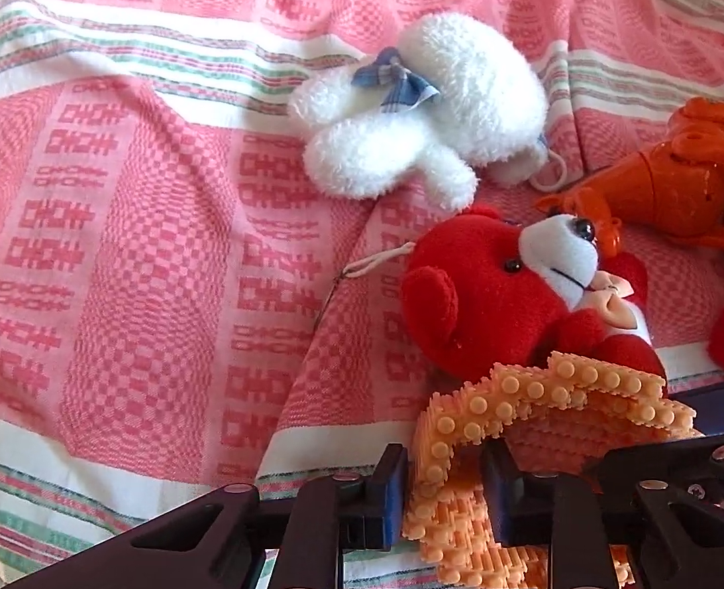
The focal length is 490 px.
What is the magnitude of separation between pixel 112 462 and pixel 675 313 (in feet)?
0.795

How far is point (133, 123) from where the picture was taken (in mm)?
202

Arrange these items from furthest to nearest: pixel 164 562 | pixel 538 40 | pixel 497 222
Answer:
pixel 538 40
pixel 497 222
pixel 164 562

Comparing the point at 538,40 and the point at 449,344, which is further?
the point at 538,40

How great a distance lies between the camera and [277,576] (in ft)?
0.215

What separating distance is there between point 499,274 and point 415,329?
0.033m

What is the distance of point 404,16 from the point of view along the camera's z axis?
0.307 m

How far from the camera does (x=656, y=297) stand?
202mm

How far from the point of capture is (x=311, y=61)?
0.885ft

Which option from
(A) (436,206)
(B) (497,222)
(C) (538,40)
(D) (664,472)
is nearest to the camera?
(D) (664,472)

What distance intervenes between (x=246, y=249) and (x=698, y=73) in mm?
423

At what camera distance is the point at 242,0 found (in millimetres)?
253

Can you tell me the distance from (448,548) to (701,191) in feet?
0.629

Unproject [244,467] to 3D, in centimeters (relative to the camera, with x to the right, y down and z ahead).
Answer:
(-4.5, 6.2, 17.0)

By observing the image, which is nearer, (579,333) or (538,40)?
(579,333)

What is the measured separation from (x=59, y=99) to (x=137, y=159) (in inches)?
2.49

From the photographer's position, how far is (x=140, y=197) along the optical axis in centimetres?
19.6

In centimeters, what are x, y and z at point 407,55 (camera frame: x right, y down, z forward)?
(1.7, -10.9, 20.7)

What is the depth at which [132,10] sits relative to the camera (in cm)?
22.9

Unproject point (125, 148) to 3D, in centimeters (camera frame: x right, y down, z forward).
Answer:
(-10.7, -6.6, 19.7)

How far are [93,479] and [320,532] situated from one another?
0.360ft

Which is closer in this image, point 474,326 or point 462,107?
point 474,326

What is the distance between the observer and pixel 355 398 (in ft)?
0.589
